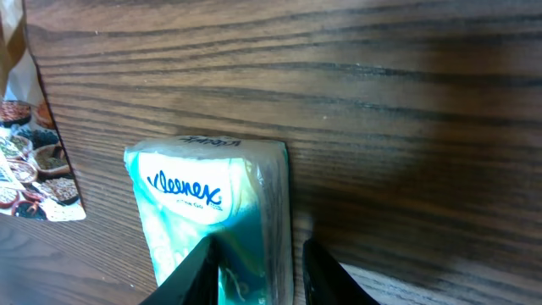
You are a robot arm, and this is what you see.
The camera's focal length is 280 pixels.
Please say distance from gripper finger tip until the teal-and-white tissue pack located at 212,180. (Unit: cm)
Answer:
Roughly 3.3 cm.
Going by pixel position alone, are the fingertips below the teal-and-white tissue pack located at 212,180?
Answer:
Yes.
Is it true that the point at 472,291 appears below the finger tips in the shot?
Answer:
Yes.
